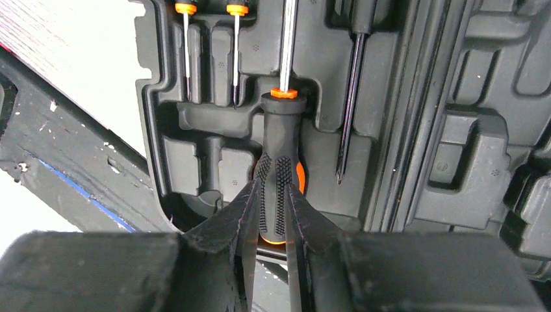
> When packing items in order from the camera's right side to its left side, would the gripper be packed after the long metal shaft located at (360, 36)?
Yes.
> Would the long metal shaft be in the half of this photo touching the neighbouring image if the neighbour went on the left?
No.
